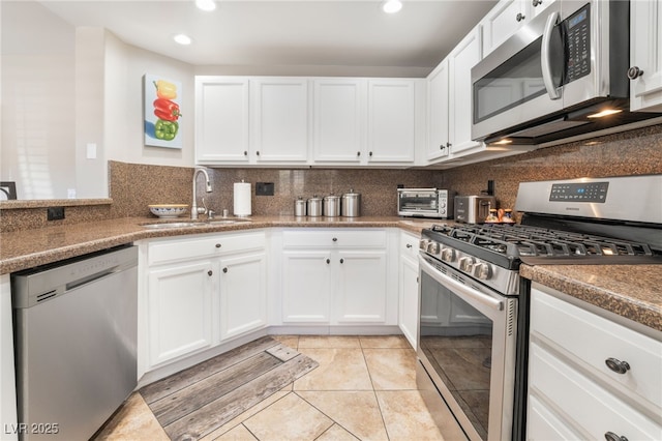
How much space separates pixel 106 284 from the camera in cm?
133

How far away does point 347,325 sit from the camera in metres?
2.32

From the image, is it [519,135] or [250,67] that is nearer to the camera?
[519,135]

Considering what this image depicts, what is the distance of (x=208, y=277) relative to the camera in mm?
1905

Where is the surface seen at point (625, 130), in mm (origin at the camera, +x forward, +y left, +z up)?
(1171, -1185, 360)

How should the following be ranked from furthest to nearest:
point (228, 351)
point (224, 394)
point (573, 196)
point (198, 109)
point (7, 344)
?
point (198, 109), point (228, 351), point (224, 394), point (573, 196), point (7, 344)

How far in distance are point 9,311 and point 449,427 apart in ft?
5.52

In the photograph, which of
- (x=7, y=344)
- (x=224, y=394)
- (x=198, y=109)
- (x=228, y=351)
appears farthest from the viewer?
(x=198, y=109)

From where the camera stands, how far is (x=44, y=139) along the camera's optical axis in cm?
309

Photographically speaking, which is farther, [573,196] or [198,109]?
[198,109]

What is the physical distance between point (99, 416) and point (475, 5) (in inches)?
120

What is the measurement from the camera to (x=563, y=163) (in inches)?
57.6

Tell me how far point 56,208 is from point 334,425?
202 centimetres

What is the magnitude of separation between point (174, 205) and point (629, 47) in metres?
2.80

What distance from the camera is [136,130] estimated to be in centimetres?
246

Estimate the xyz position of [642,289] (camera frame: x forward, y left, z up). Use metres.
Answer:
(0.60, -0.64, -0.14)

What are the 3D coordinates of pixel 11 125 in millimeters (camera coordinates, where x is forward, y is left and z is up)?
(3094, 3395, 1007)

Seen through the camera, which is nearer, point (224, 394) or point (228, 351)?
point (224, 394)

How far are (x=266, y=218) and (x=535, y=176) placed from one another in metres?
1.91

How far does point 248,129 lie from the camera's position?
99.7 inches

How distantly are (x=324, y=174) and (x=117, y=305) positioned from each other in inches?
77.1

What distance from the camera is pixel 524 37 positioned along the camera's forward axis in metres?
1.21

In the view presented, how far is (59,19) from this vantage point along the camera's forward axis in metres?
2.12
